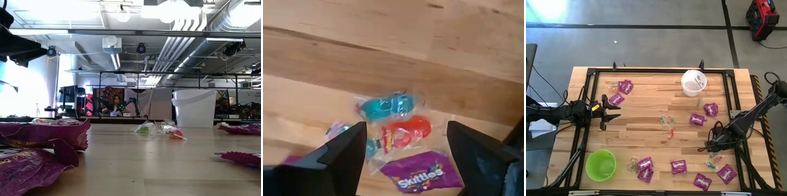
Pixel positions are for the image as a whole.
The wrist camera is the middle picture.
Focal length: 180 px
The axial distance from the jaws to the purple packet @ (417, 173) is 2.7in.
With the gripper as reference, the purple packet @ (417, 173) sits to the right.
